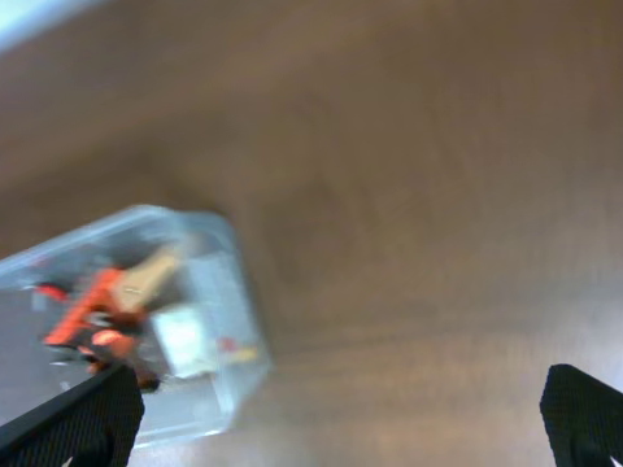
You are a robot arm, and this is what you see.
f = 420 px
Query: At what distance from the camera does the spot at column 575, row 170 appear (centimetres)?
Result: about 30.3 centimetres
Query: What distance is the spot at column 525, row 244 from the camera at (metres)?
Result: about 0.321 metres
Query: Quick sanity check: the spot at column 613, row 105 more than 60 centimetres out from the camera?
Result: no
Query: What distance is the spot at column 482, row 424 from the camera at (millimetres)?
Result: about 350 millimetres
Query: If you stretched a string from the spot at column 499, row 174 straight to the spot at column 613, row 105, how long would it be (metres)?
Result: about 0.091 metres
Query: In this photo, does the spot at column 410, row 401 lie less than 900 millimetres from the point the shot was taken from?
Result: yes
